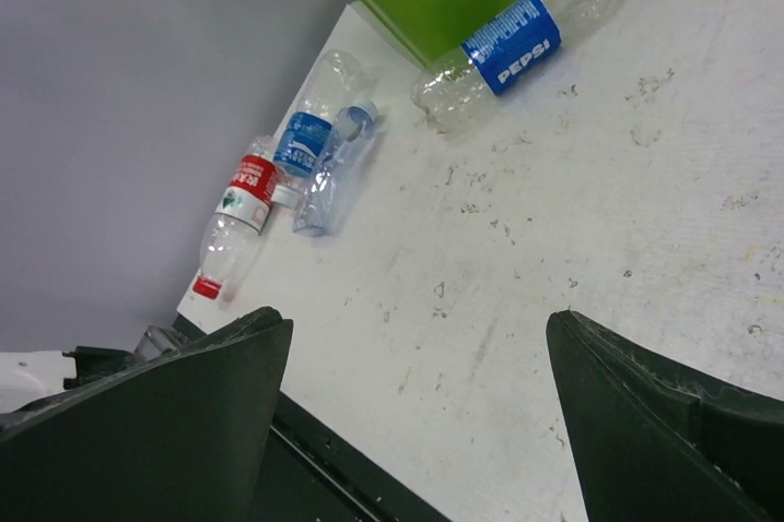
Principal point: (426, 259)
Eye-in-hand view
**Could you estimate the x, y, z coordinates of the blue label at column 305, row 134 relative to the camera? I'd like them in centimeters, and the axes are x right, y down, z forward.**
(-14.8, -15.2, 57.9)

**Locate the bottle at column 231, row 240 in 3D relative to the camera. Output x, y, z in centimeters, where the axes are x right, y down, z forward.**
(-25.4, -2.4, 61.6)

